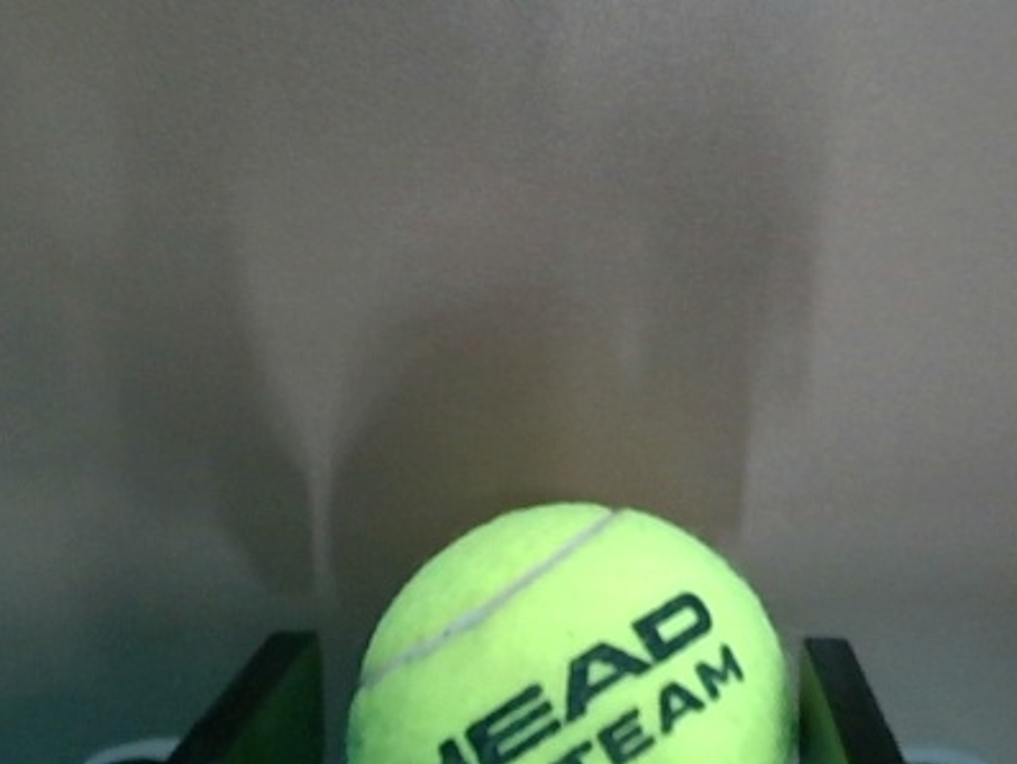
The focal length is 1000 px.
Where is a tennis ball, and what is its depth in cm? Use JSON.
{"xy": [572, 706], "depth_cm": 12.9}
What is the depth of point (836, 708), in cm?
12.9
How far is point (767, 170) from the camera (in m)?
0.170
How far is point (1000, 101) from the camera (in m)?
0.174
